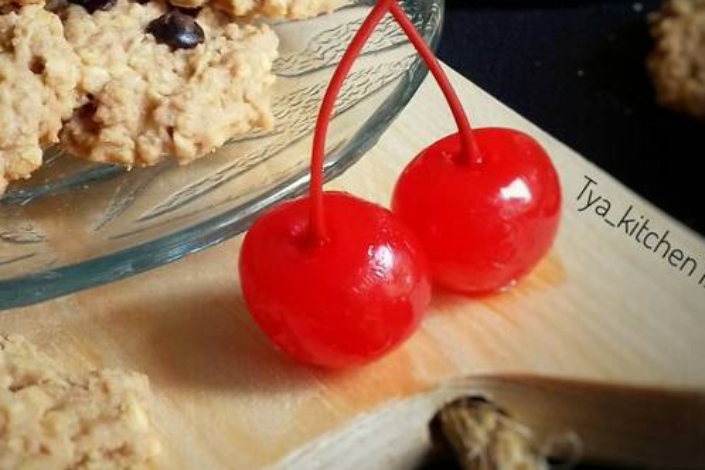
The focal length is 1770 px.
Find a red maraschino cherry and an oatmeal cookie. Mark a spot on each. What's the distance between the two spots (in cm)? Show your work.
Red maraschino cherry: at (350, 220), depth ≈ 22.3 cm
Oatmeal cookie: at (163, 79), depth ≈ 23.2 cm
Difference across the image ≈ 3.0 cm
Depth difference = 23.2 - 22.3 = 0.9 cm
Straight-line distance = sqrt(difference across the image^2 + depth difference^2) = sqrt(3.0^2 + 0.9^2) = 3.1 cm
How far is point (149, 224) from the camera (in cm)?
23.4
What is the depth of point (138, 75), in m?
0.232
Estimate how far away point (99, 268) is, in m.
0.224
